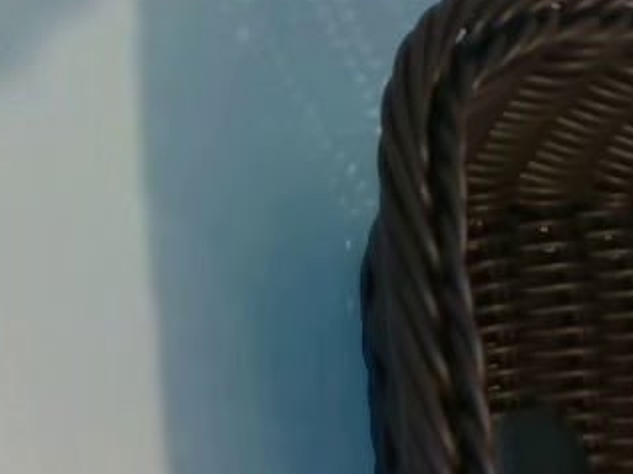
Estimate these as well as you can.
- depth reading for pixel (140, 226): 5.5 inches
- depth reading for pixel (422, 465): 4.5 inches
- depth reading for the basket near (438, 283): 4.5 inches
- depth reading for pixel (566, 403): 6.0 inches
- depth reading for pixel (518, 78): 4.9 inches
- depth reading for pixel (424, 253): 4.5 inches
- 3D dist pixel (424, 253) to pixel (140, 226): 1.7 inches
